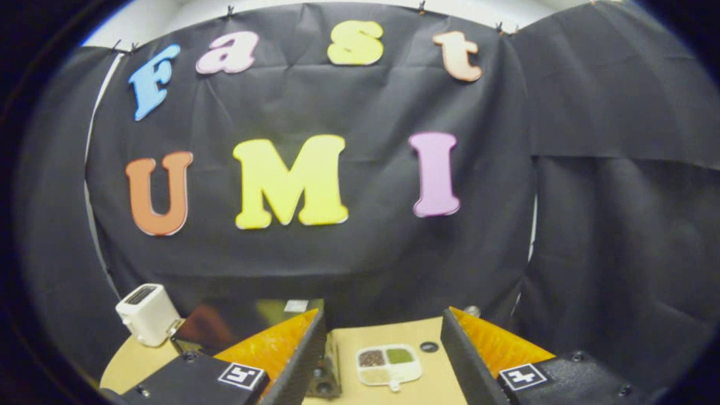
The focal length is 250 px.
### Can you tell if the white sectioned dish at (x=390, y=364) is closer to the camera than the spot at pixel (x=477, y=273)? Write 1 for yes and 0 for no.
1

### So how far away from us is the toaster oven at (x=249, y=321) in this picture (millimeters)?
That's 457 millimeters.

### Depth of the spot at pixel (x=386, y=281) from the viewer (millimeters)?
781 millimeters from the camera.

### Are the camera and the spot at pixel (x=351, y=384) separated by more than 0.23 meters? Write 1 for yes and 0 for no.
1

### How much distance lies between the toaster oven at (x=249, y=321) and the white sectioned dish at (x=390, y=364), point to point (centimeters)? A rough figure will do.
Straight line: 36 centimeters.

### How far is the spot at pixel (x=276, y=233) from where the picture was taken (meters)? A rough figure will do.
Depth: 0.74 meters.

